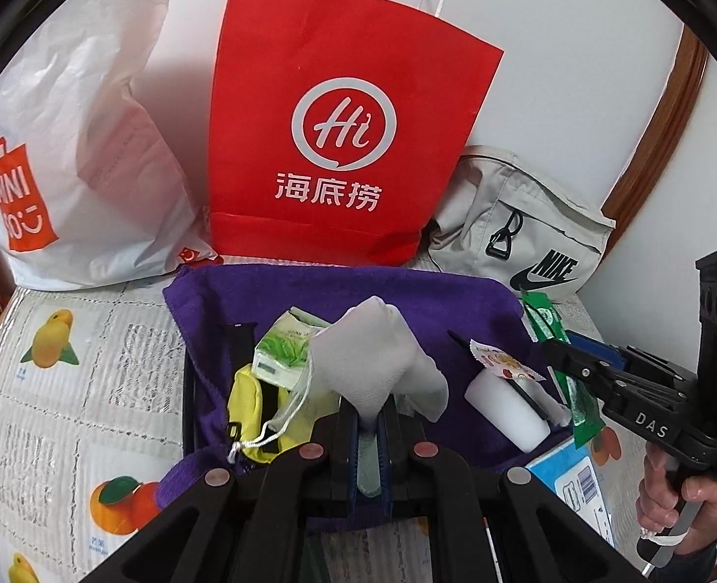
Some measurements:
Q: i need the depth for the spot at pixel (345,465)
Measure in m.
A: 0.069 meters
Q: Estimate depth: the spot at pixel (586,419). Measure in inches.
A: 6.0 inches
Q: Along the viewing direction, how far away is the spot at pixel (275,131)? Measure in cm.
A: 21.6 centimeters
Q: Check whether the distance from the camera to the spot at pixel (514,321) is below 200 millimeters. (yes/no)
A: no
